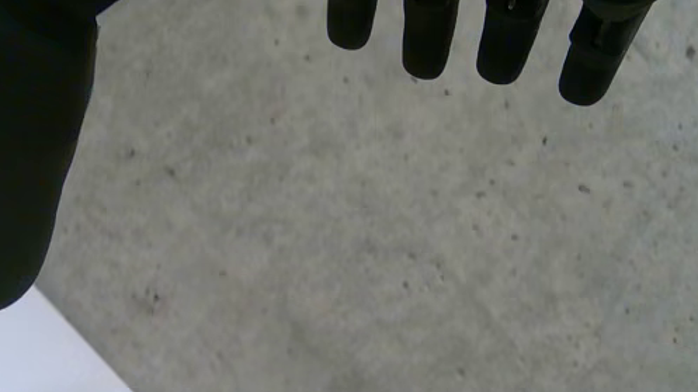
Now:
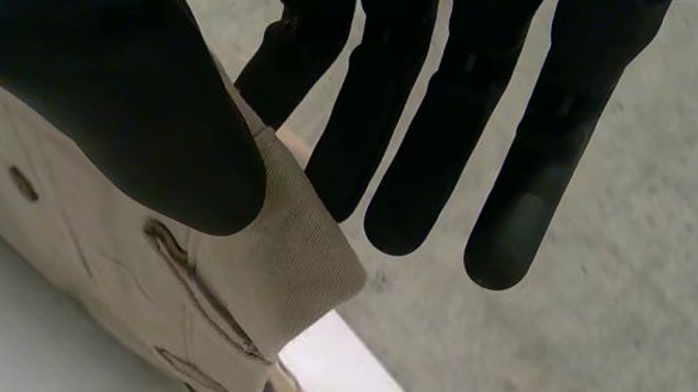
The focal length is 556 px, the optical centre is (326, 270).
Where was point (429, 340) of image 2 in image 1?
[218, 378]
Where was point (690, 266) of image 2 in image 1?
[515, 281]
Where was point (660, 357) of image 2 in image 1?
[485, 385]
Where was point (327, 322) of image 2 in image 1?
[73, 360]
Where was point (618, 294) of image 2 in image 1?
[443, 314]
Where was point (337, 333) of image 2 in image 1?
[88, 376]
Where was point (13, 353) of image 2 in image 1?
out of view
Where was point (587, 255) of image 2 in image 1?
[410, 267]
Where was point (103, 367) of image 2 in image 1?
out of view
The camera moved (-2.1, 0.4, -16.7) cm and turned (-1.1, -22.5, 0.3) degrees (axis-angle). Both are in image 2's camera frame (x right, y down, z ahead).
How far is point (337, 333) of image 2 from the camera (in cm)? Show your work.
Match in image 1: (88, 376)
Lens distortion: small
With the camera's turn undone = (88, 376) rotated by (1.1, 22.5, -0.3) degrees = (320, 357)
Shift in y = 357 - 333 = 24 px
Pixels from centre = 357 - 270 = 87 px
Depth = (focal length * move down - pixels from centre * move ahead) / shift = (556 * 0.4 - 87 * (-16.7)) / 24 = (222.4 - (-1452.9)) / 24 = 1675.3 / 24 = 69.8 cm
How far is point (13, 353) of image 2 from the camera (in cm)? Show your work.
Match in image 1: out of view, so can't triangulate
Estimated depth ~ 34.4 cm
